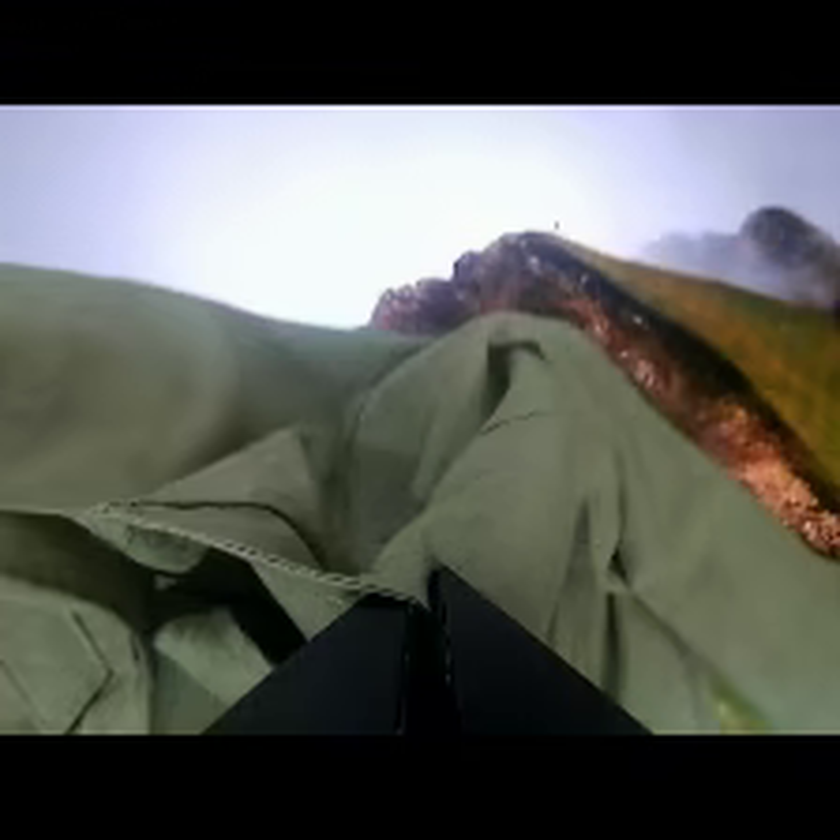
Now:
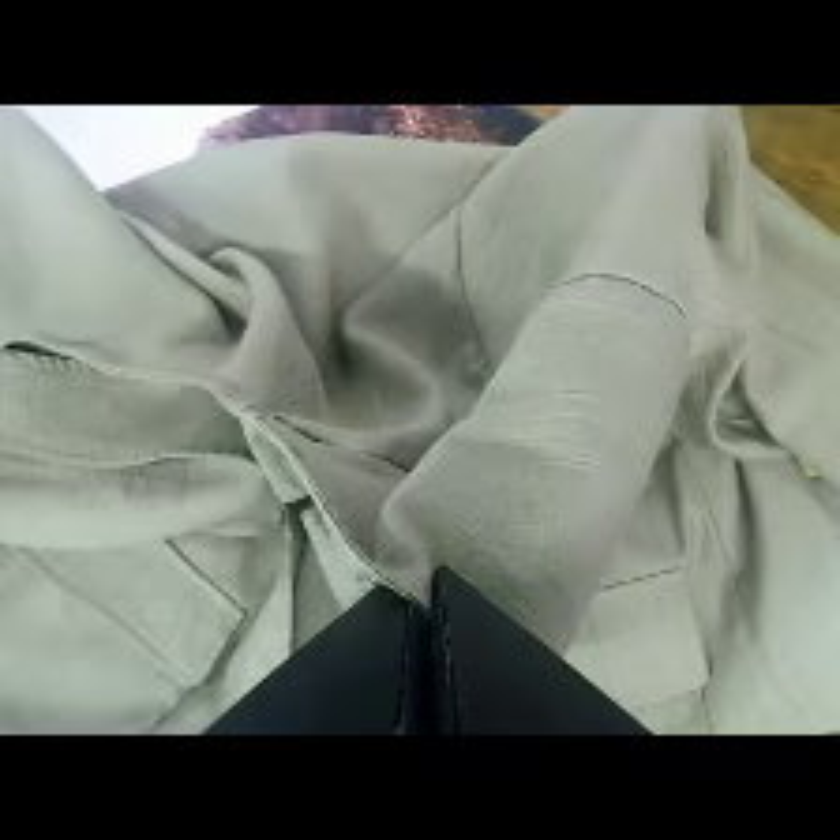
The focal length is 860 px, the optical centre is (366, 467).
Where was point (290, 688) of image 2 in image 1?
on the gripper
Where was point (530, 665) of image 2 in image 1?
on the gripper
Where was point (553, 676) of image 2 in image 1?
on the gripper
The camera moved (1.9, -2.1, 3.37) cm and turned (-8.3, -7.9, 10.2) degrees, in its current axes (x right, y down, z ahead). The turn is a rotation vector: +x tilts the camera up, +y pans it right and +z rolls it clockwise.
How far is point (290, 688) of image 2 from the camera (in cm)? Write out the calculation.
In image 1: it moves with the camera, so can't triangulate
Depth by eye ≈ 11.5 cm
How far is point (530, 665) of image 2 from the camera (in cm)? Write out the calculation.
In image 1: it moves with the camera, so can't triangulate
Depth by eye ≈ 12.3 cm
